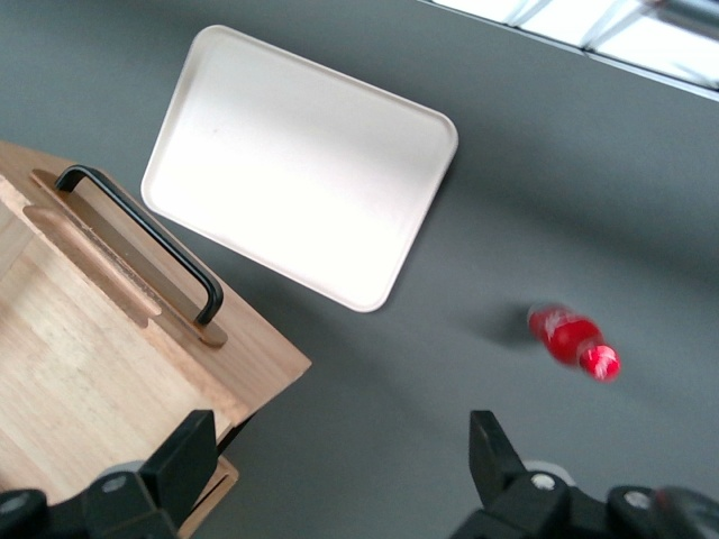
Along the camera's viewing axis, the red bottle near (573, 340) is 39.9 centimetres out.
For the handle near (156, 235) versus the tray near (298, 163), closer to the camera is the handle.
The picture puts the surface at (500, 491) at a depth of 10.3 centimetres.
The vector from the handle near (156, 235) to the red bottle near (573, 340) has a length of 36.8 centimetres.
